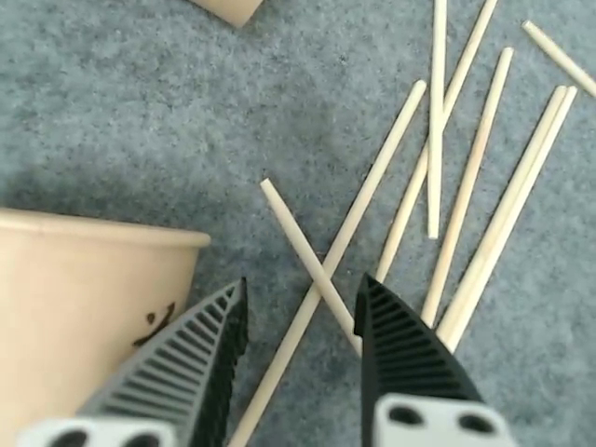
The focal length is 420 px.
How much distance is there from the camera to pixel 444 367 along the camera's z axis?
0.298 feet

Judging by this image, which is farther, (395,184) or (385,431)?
(395,184)

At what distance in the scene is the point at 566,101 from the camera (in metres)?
0.20

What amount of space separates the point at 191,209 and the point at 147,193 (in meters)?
0.02

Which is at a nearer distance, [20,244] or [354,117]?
[20,244]

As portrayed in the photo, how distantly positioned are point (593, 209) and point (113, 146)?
8.18 inches

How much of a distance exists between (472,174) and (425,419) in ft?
0.45

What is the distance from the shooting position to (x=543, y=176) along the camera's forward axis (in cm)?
19.2

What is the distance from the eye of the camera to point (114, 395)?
8.2 centimetres

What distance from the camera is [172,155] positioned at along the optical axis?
15.5cm

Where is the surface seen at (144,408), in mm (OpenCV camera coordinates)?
(-27, 36, 80)

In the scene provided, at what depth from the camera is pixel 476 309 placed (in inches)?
7.01

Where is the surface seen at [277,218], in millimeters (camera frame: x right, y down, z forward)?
(-4, 0, 163)

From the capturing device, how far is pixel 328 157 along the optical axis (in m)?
0.17

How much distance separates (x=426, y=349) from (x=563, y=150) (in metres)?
0.15

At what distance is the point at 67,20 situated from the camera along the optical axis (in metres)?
0.15

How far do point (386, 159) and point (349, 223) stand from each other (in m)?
0.03

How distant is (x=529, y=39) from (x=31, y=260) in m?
0.23

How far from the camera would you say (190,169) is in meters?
0.16

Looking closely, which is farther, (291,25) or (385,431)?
(291,25)

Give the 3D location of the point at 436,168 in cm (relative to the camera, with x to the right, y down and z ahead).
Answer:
(6.3, -2.1, 18.0)
